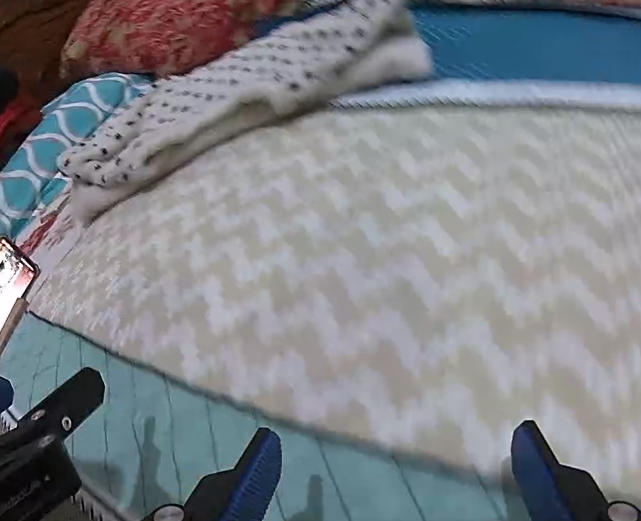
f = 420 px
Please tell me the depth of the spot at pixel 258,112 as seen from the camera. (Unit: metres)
0.377 m

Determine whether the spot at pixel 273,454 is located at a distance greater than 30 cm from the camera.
Nope

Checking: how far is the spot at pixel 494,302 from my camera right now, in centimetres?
16.4 cm

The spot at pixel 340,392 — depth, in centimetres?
16.2 cm

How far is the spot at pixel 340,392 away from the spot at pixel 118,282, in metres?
0.210 m

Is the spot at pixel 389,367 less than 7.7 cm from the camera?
Nope

